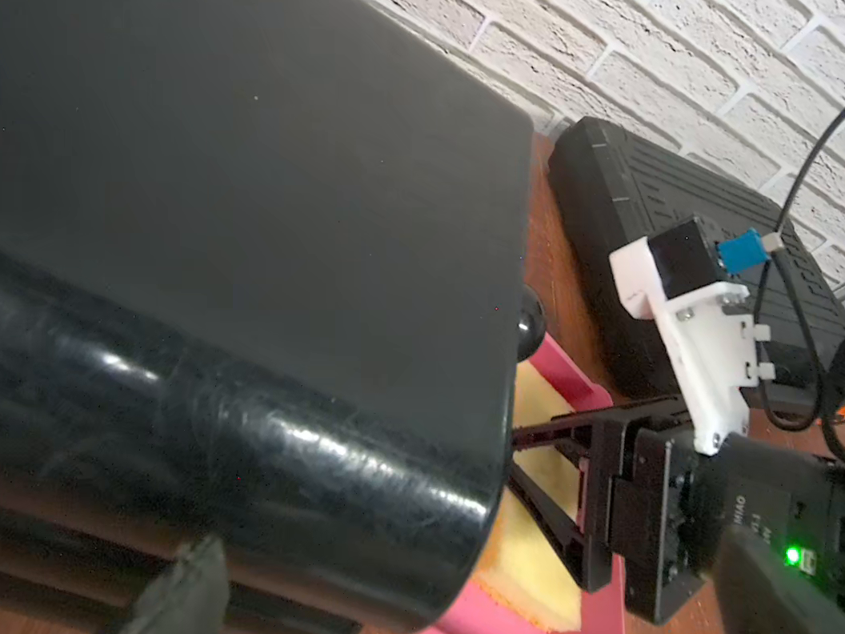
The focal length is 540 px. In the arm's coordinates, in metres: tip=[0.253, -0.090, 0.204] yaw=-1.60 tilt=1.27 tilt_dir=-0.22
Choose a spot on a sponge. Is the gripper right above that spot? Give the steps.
Sponge: at (523, 575)
Going straight down, the gripper lands at: (395, 588)
Offset right in the image ≈ 0.126 m
Offset up in the image ≈ 0.041 m
Image right, in the arm's axes = (cos(yaw), sin(yaw)) = (cos(-1.60), sin(-1.60)) = (-0.029, -1.000)
Image up, in the arm's axes = (-sin(yaw), cos(yaw)) = (1.000, -0.029)
Move = offset right × image right + offset up × image up = 0.126 × (-0.029, -1.000) + 0.041 × (1.000, -0.029) = (0.037, -0.127) m
Goal = tip + move = (0.253, -0.090) + (0.037, -0.127) = (0.290, -0.217) m
Distance to move = √(0.037² + (-0.127)²) = 0.132 m
Lined up (within 0.02 m)? 0.132 ≥ 0.02, so no
